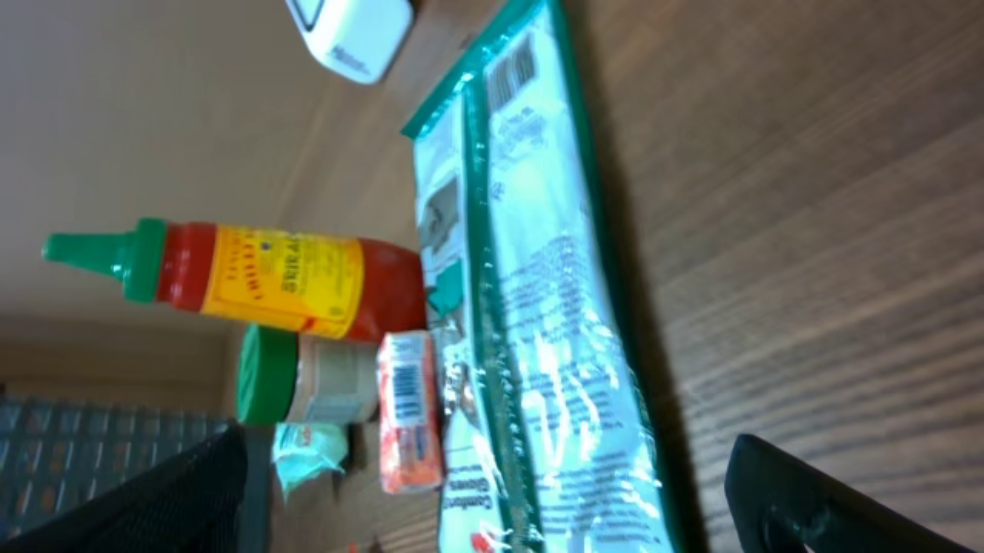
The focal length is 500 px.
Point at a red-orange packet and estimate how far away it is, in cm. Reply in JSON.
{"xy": [411, 458], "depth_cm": 22.4}
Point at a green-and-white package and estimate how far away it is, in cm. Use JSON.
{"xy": [555, 486], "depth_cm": 17.5}
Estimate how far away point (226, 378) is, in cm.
91.5
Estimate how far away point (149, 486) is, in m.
0.070
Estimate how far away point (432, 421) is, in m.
0.233
